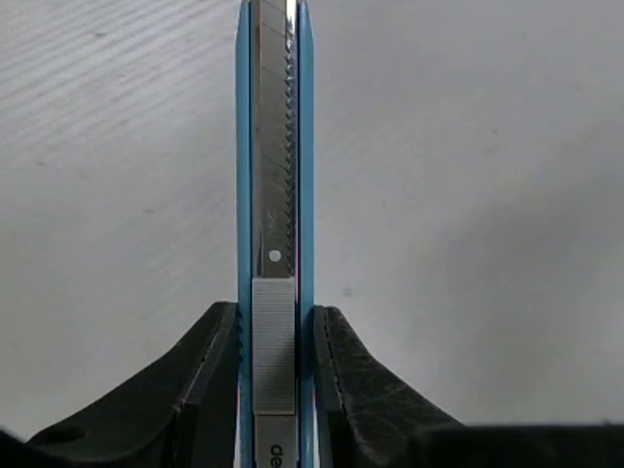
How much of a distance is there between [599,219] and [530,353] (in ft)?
0.235

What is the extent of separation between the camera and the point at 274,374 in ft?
0.440

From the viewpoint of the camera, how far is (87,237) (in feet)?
0.695

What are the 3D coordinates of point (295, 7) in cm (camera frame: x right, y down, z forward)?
(-0.4, -5.1, 13.9)

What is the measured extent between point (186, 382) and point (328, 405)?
0.023 meters

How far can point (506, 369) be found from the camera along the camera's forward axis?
0.880 ft

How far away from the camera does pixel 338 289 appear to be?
0.242 meters

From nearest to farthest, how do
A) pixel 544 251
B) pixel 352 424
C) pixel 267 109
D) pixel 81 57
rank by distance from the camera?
pixel 352 424 → pixel 267 109 → pixel 81 57 → pixel 544 251

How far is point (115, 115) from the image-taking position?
0.216m

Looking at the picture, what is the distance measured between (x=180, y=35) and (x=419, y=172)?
0.108m

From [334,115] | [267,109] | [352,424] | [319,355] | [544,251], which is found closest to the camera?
[352,424]

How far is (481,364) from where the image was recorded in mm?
264

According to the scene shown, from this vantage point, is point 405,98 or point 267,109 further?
point 405,98

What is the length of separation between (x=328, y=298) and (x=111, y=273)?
0.082m

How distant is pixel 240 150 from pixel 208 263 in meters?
0.092

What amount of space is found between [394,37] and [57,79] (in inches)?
5.18

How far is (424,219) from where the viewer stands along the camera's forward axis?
257 mm

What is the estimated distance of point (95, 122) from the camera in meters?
0.214

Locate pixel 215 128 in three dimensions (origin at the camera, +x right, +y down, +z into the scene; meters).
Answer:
(-0.036, -0.039, 0.228)

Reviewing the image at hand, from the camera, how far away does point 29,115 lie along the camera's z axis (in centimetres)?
20.7

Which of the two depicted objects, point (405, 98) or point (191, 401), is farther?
point (405, 98)

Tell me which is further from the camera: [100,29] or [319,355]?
[100,29]

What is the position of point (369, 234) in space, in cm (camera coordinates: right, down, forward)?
(2.3, 0.0, 24.8)
